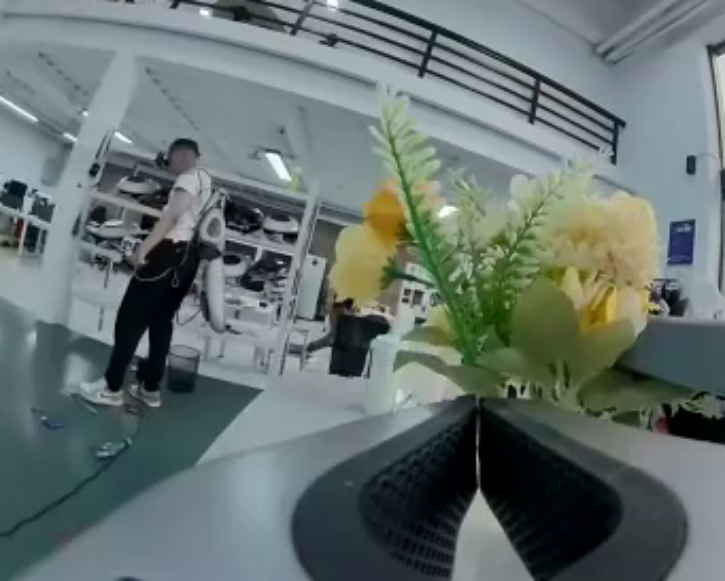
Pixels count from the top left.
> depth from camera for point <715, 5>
4.0ft
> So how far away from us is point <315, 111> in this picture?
9.5ft
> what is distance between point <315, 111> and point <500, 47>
7.4ft
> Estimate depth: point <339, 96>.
8.3ft
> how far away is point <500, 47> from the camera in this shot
9.3ft
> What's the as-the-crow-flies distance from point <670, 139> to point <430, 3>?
10.6ft
